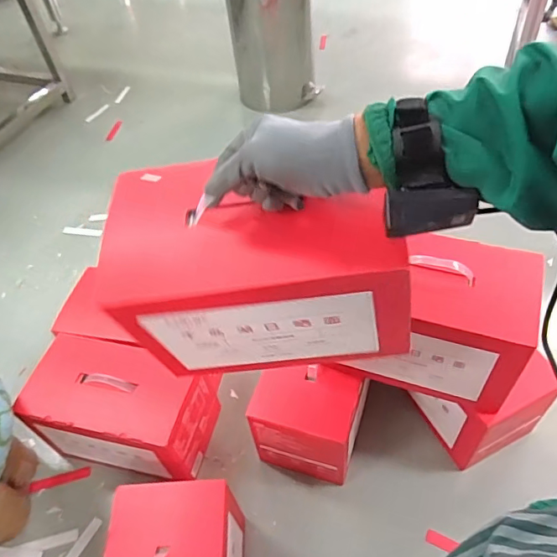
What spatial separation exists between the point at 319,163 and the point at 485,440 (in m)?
0.667

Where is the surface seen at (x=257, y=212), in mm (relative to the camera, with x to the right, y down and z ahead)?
(-19, -63, 480)

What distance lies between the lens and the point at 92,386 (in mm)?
889

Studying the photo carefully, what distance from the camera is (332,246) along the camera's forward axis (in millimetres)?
451

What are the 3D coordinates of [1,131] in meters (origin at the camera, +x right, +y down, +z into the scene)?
(-1.074, -0.569, 1.959)

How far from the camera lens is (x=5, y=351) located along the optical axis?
49.07 inches

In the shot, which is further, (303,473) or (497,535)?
(303,473)

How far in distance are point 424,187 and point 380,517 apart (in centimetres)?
72.6

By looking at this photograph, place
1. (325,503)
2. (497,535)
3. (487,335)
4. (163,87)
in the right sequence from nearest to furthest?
1. (497,535)
2. (487,335)
3. (325,503)
4. (163,87)

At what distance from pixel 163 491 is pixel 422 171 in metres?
0.611

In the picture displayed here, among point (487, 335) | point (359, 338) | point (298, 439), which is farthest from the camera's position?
point (298, 439)

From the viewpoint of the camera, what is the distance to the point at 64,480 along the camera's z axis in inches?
39.01

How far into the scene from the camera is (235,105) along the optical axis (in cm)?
198.6

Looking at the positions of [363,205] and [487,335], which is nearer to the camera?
[363,205]

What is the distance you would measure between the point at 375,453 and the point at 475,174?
2.393ft

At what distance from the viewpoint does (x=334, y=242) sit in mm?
453

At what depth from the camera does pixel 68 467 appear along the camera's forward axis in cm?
103.3

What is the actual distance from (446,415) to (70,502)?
738 millimetres

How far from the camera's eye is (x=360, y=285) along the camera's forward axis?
0.450 meters

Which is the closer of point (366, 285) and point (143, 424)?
point (366, 285)

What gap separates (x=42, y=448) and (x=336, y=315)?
832 mm

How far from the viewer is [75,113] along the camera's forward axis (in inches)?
81.50

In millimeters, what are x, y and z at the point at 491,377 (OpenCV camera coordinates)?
(314, 147, 719)
